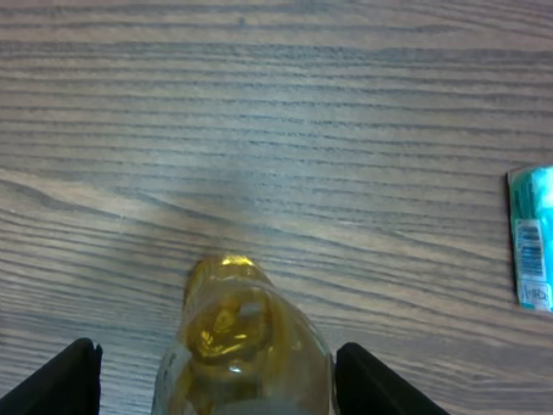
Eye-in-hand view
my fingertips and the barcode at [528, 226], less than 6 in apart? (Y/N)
N
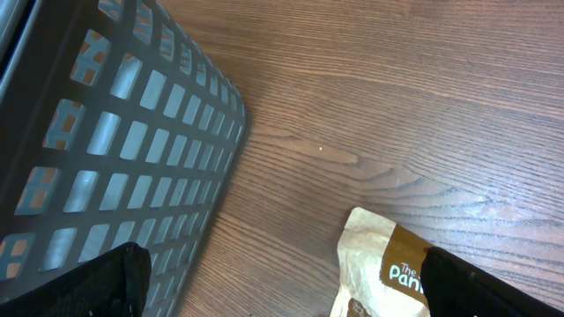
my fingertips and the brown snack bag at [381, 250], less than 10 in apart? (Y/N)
Y
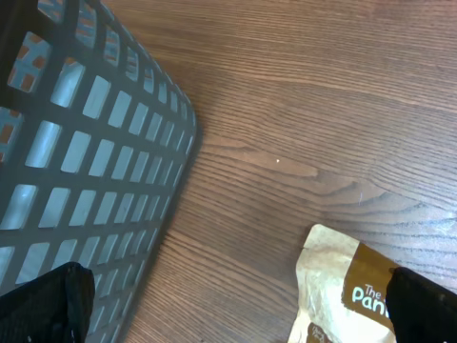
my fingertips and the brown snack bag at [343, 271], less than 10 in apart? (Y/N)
Y
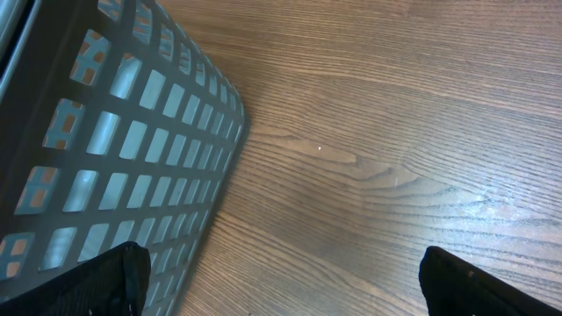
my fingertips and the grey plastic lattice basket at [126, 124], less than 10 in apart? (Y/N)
Y
